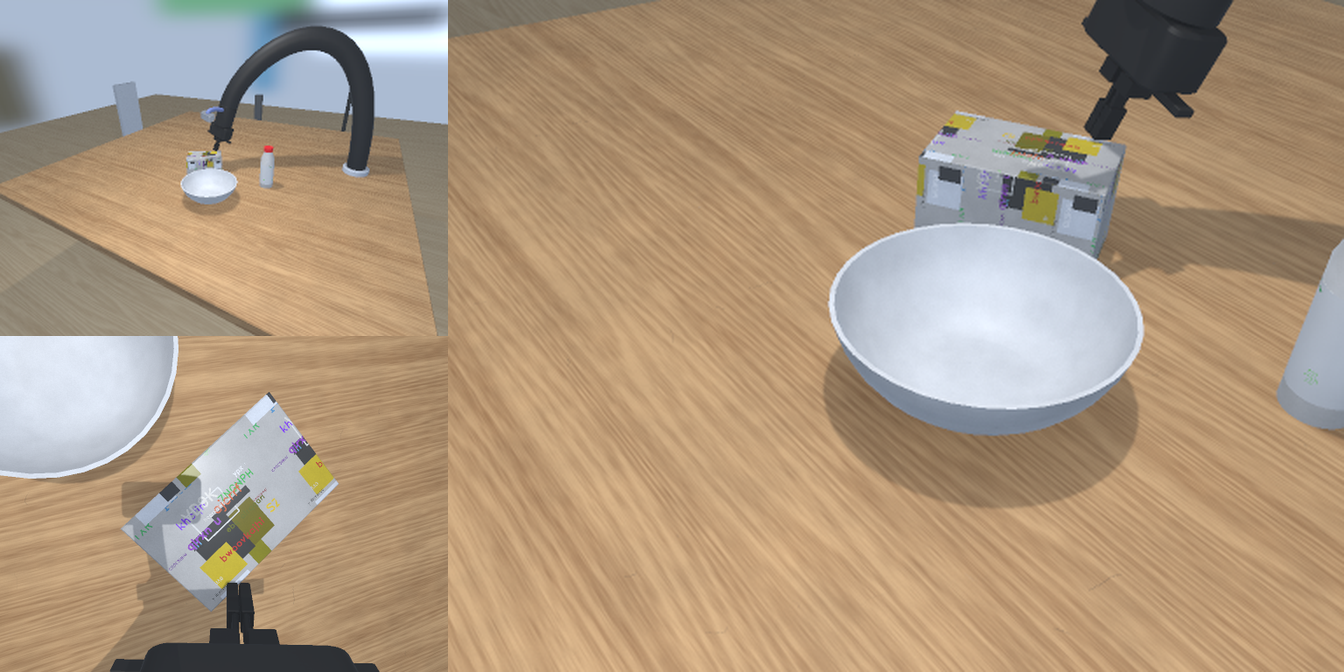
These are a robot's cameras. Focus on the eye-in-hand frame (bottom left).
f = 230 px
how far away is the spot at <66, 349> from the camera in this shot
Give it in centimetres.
18.0 cm
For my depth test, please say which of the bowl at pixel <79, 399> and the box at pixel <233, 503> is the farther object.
the bowl
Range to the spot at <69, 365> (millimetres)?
182 mm
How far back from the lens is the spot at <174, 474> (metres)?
0.211 m
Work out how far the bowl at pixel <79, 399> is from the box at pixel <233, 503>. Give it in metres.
0.156 m
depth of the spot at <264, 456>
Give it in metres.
0.148 m
